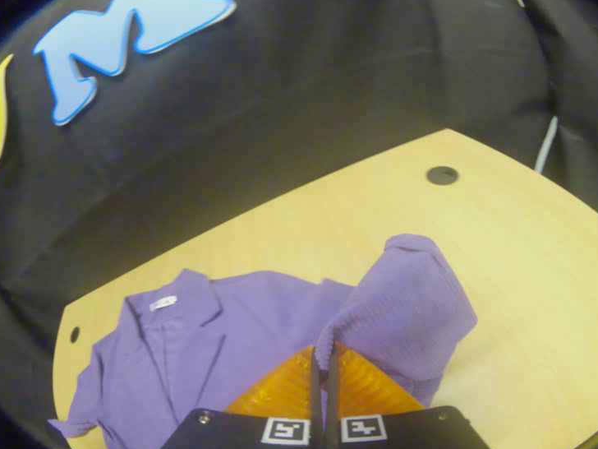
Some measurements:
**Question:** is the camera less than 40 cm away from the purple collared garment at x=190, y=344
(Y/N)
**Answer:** Y

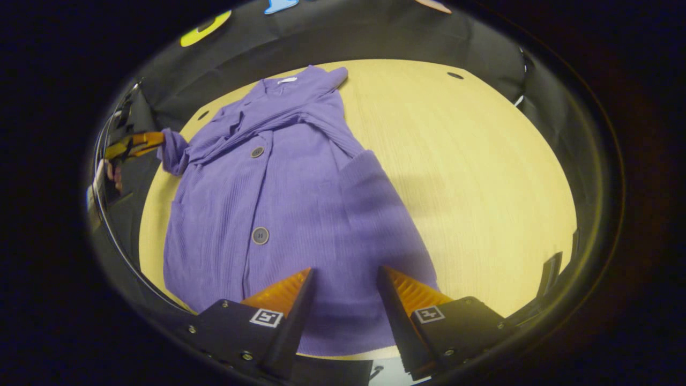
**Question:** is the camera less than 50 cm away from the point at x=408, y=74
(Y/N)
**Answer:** Y

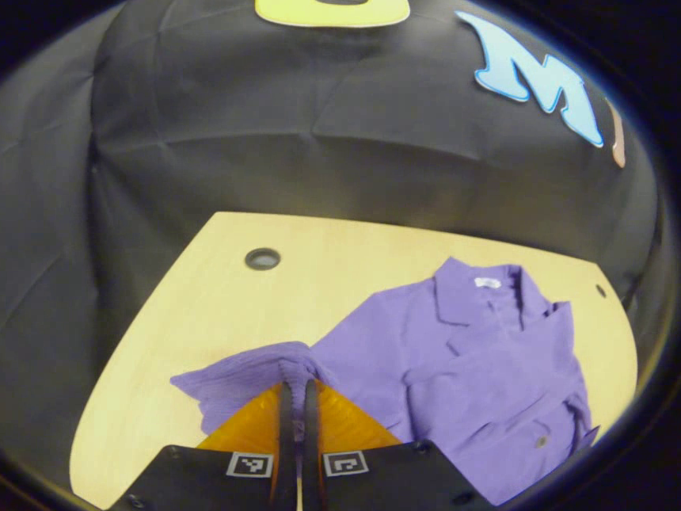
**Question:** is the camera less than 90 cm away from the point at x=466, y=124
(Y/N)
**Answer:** Y

